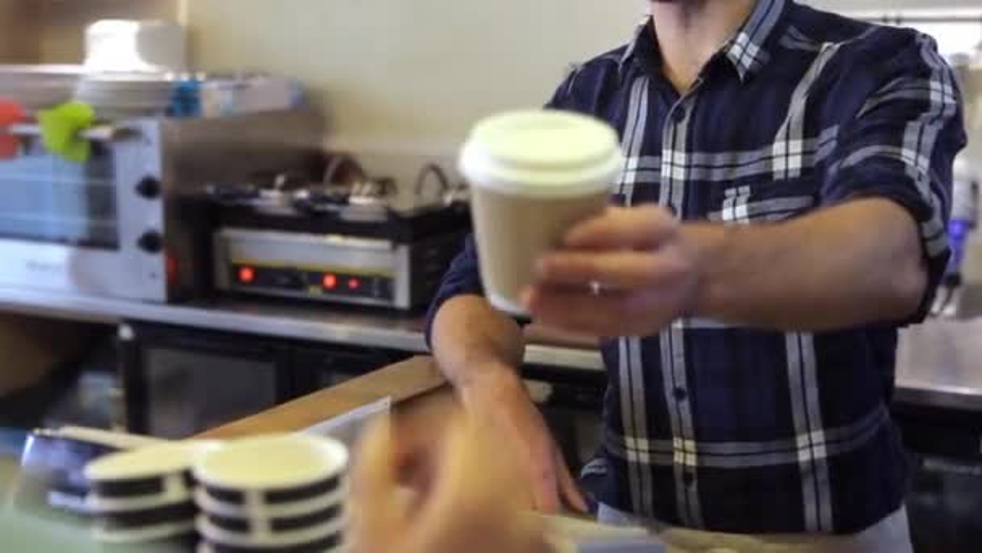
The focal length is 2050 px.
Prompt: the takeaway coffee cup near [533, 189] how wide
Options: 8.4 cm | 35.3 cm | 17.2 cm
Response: 8.4 cm

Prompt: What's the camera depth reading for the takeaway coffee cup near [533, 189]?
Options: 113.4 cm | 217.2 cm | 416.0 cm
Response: 113.4 cm

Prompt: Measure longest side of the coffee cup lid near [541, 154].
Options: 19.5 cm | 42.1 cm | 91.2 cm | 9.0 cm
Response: 9.0 cm

